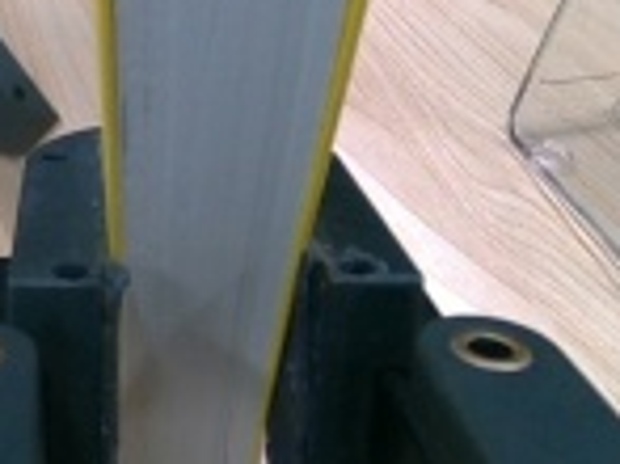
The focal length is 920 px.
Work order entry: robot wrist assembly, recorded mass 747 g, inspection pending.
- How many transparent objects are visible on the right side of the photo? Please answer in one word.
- One
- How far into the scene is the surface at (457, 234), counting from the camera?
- 322 mm
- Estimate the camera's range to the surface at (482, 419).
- 68 mm
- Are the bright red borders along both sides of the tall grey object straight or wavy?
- The borders are straight, but they are yellow rather than red.
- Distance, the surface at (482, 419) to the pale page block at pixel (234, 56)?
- 30 mm
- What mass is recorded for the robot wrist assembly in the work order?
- The recorded mass is 747 g.
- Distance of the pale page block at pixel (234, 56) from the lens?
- 63 mm
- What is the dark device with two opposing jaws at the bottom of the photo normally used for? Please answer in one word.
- Gripping
